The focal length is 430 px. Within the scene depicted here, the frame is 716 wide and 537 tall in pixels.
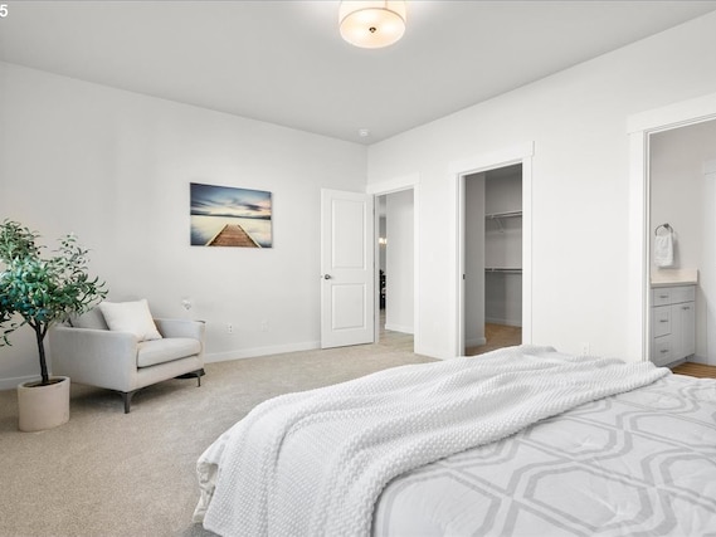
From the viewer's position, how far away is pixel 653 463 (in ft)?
3.39

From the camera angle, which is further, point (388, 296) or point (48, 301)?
point (388, 296)

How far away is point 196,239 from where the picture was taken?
15.1ft

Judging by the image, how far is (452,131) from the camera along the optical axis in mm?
4820

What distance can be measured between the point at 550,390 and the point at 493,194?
675cm

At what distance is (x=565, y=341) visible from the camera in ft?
12.4

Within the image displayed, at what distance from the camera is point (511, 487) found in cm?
92

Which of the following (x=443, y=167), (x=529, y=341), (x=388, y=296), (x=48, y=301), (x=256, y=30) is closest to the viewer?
(x=48, y=301)

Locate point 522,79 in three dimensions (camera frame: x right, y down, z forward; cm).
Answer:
(153, -176, 398)

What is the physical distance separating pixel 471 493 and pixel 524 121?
3.96m

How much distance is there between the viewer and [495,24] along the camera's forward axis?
10.1ft

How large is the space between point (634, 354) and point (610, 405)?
2234mm

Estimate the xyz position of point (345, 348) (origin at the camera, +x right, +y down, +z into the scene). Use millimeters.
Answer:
(-166, 1039, 5487)

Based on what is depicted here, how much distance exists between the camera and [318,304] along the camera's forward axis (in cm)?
555

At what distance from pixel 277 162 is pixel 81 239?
7.50 feet

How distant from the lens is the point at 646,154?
3.27 metres

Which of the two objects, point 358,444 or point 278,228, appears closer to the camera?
point 358,444

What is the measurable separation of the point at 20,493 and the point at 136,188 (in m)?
3.03

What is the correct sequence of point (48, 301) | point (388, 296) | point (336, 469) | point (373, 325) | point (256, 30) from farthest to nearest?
point (388, 296) → point (373, 325) → point (256, 30) → point (48, 301) → point (336, 469)

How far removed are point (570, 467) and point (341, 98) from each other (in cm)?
412

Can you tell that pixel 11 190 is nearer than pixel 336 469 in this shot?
No

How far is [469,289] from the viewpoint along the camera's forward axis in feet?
19.4

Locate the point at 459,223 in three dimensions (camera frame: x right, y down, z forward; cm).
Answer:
(112, -50, 472)
